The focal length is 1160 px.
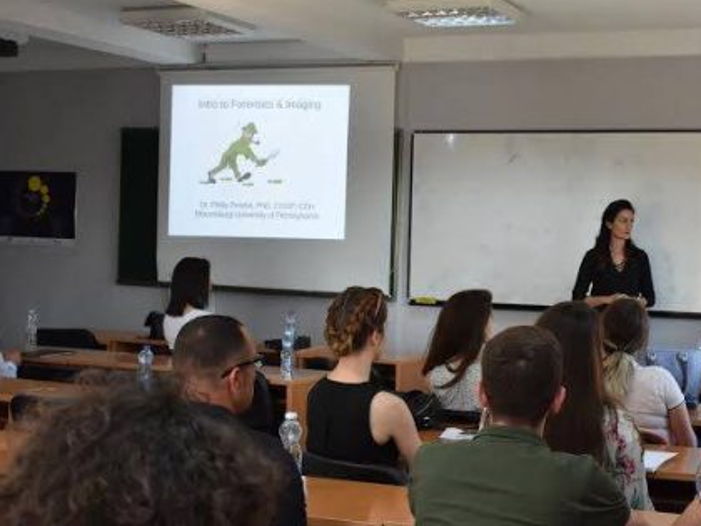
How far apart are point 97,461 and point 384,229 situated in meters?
7.85

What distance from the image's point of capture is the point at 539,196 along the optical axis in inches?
328

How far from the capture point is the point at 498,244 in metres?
8.50

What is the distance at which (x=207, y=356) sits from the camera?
283cm

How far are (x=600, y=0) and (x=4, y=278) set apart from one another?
6.08 meters

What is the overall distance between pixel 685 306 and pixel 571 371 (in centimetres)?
490

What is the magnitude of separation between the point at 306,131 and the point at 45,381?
352cm

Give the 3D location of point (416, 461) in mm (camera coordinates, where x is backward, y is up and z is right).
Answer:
(-2566, -441, 146)

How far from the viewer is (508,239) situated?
8.47 m

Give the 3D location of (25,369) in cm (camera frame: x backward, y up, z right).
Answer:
(-642, -58, -173)

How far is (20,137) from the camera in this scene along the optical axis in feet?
34.7

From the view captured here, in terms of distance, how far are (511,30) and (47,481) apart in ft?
25.0

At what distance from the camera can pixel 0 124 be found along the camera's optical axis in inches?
421

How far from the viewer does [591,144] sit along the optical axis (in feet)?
26.6

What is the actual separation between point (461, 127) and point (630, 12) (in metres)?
1.69

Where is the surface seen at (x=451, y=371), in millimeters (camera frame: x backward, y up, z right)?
(-4603, -432, 402)

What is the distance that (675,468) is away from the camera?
362 centimetres

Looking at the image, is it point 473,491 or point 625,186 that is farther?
point 625,186

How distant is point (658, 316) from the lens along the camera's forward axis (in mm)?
7930

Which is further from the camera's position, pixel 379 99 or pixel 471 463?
pixel 379 99

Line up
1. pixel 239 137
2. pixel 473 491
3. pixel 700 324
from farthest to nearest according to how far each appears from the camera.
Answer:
pixel 239 137
pixel 700 324
pixel 473 491

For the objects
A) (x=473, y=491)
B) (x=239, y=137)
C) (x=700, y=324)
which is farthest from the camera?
(x=239, y=137)

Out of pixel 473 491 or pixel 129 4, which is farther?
pixel 129 4
